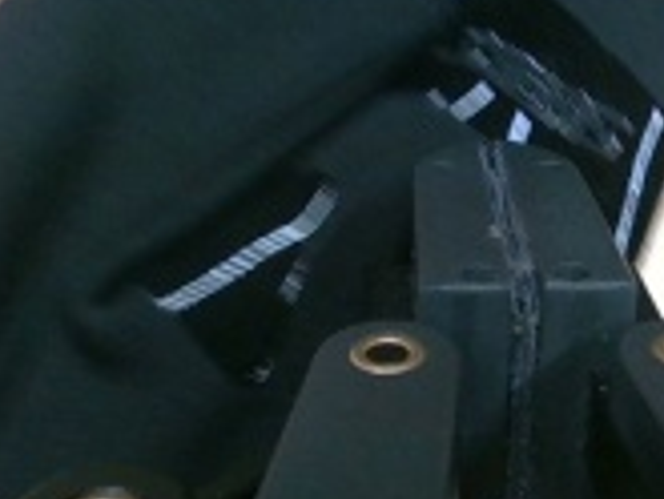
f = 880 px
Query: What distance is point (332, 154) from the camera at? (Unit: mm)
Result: Around 120 millimeters.
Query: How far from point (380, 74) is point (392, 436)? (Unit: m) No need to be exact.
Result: Around 0.07 meters.
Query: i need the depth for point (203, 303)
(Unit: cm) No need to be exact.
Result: Around 11 centimeters.
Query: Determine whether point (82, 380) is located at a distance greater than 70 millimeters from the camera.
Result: Yes.
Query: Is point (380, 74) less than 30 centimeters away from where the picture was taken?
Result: Yes.
